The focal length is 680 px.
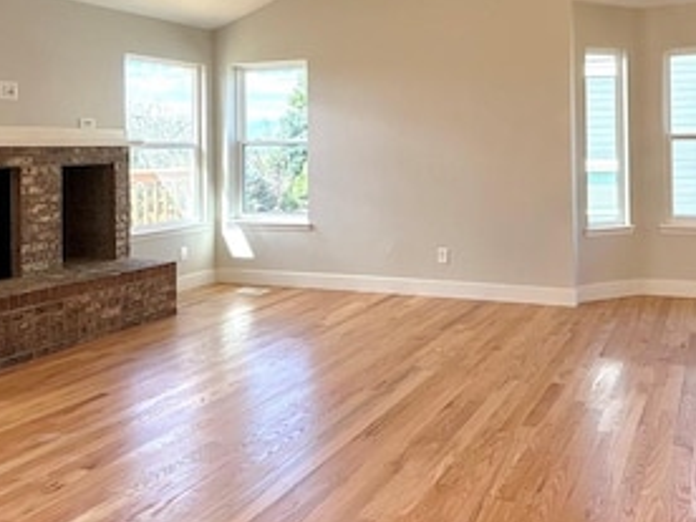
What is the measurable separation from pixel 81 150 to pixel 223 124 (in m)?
1.57

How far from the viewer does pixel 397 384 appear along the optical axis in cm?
387

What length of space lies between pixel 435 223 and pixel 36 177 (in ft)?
9.67

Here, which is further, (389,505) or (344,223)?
(344,223)

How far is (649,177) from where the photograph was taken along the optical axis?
530cm

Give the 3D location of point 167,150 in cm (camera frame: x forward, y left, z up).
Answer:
(651, 156, 106)

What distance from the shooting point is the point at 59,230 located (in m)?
5.55

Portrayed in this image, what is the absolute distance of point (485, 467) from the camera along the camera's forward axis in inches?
112

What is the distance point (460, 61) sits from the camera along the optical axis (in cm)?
537

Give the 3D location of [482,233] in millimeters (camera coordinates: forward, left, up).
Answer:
(5520, -1139, 243)

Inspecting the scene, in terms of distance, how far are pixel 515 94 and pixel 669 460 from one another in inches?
127

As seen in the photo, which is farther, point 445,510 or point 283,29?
point 283,29

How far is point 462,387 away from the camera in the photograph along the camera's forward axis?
12.3 feet

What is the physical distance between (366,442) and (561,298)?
2.65m

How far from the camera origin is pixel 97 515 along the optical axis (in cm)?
281

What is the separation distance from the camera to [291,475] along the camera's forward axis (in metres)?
2.96

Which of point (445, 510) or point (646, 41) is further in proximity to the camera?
point (646, 41)

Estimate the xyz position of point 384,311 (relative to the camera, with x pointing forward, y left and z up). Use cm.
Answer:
(547, -34, -36)

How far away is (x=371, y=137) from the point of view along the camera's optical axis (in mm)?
5904

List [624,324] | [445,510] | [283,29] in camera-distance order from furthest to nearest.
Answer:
[283,29] → [624,324] → [445,510]

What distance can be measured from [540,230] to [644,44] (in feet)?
5.98

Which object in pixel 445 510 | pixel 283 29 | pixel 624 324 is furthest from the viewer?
pixel 283 29

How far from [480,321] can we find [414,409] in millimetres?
1649
